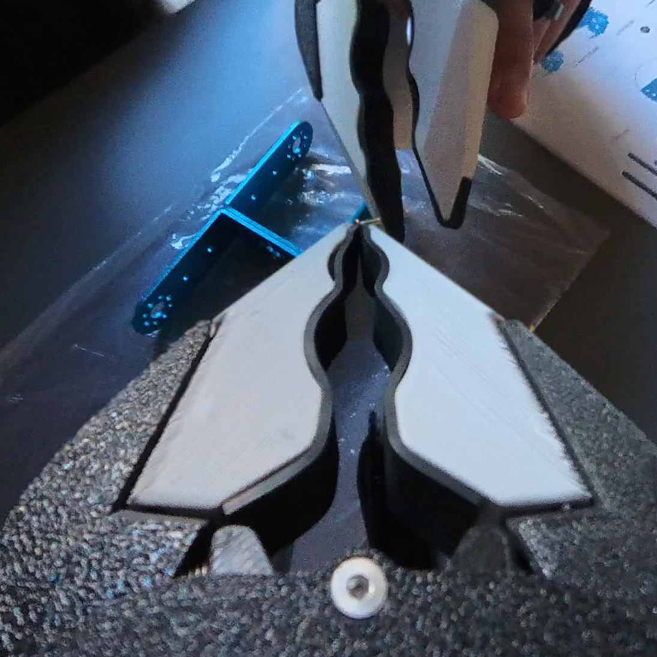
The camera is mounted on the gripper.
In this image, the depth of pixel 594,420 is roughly 74 mm.
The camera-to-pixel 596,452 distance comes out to 69 mm.
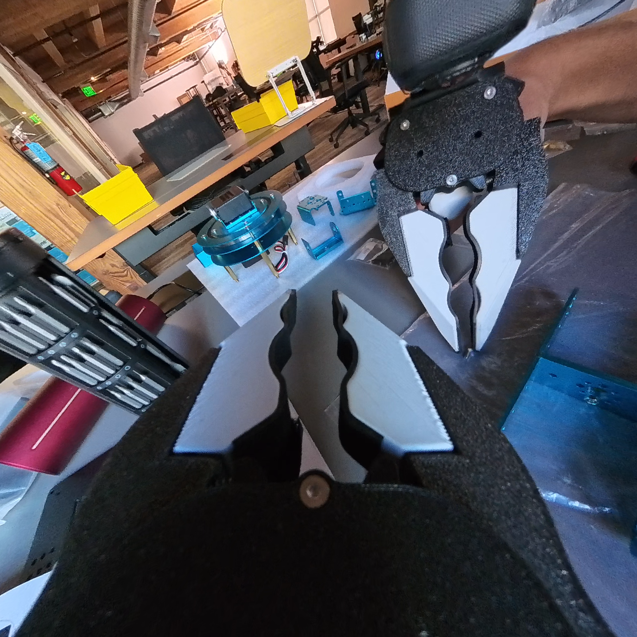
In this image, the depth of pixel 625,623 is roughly 101 mm.
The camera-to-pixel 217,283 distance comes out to 401 mm.
